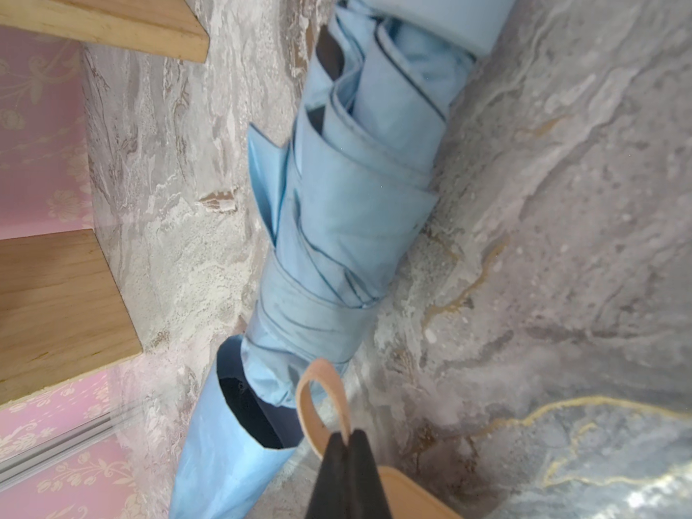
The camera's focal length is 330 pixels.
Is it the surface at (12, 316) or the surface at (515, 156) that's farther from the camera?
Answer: surface at (12, 316)
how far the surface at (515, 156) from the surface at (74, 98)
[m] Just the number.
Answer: 0.523
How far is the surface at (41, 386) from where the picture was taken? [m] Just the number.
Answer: 0.361
